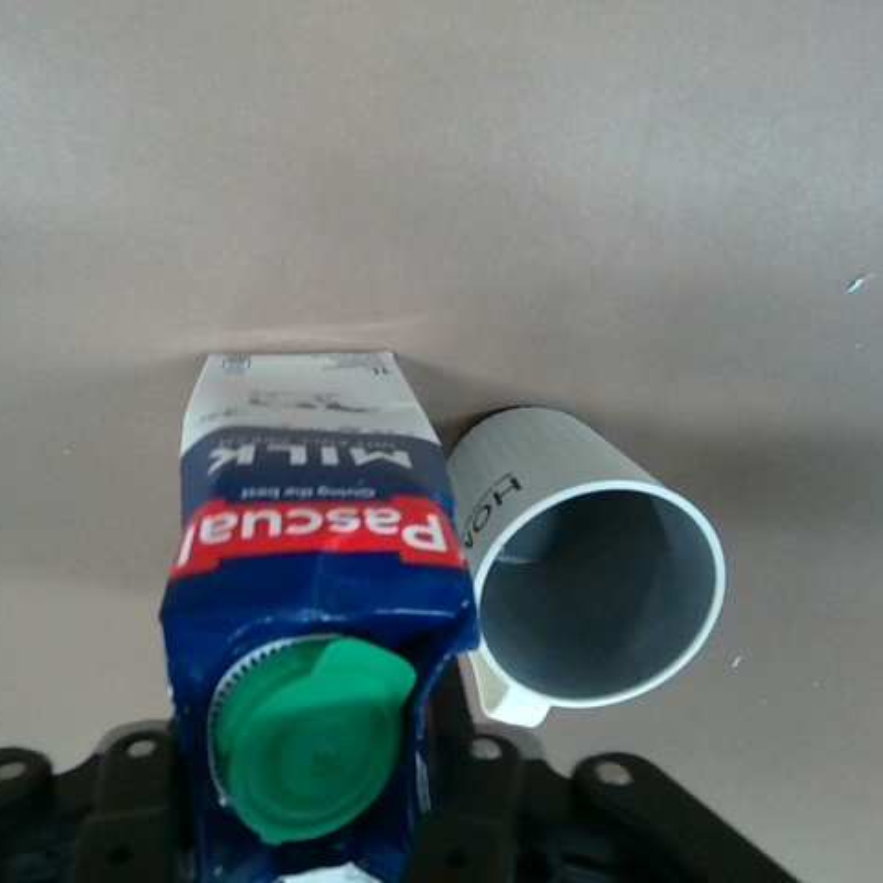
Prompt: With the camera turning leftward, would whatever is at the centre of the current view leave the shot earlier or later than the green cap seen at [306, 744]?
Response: earlier

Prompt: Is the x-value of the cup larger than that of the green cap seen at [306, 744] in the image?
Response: yes

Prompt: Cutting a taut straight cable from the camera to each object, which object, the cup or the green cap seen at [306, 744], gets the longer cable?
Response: the cup

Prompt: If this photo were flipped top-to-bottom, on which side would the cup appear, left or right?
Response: right

